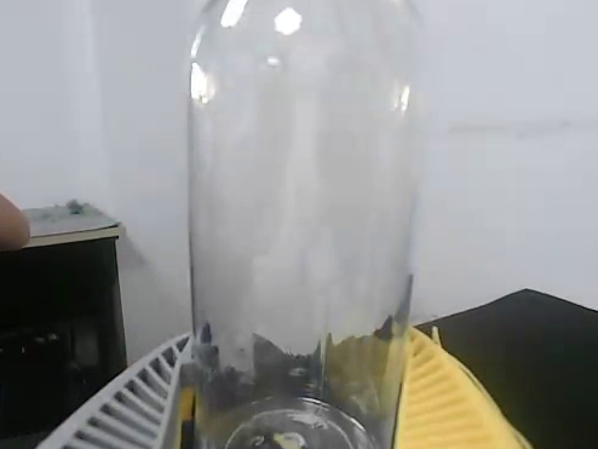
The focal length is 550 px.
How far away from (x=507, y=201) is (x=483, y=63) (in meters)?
0.19

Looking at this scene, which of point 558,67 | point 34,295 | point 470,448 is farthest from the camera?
point 34,295

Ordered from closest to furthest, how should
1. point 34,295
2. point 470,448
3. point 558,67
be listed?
point 470,448, point 558,67, point 34,295

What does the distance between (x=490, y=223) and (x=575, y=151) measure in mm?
141

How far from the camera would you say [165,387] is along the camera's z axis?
0.333 ft

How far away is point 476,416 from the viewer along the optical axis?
9.3 cm

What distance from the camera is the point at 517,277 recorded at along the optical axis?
30.09 inches

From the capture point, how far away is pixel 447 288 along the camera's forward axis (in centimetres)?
83.8

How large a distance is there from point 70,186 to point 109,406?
1.56m

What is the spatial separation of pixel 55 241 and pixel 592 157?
1161 millimetres

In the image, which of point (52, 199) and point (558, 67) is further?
point (52, 199)

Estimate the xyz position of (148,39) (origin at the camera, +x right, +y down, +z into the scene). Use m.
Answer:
(-0.367, -0.451, 1.338)

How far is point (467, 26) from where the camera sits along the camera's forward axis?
75.5cm

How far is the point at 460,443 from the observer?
0.09m

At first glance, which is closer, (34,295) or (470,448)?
(470,448)

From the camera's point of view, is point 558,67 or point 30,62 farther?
point 30,62

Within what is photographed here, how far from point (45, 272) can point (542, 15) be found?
1.19 meters

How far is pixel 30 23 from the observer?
1443 mm

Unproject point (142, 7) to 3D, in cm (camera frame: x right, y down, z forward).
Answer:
(-37.8, -52.2, 132.8)

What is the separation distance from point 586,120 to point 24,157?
4.509 feet

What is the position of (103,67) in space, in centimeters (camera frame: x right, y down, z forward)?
(-51.8, -41.7, 145.0)

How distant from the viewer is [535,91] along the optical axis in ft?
2.33

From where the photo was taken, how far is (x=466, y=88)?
76.6 cm
